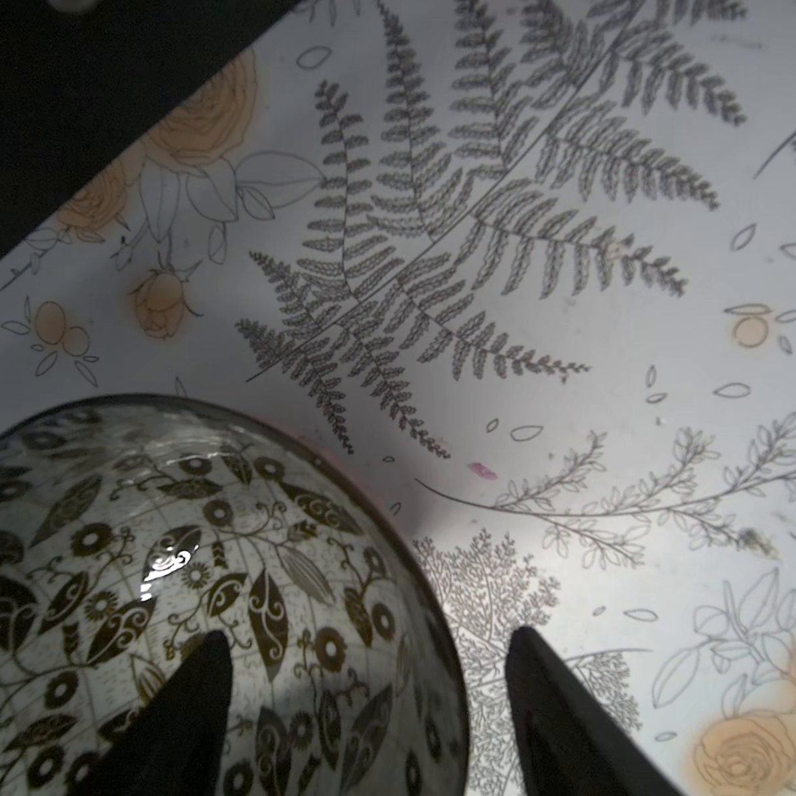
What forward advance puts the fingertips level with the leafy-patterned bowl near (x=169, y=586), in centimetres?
Close to 3.3 centimetres.
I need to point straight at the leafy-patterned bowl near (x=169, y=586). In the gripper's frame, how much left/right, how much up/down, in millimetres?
Go 58 millimetres to the left and 20 millimetres down.
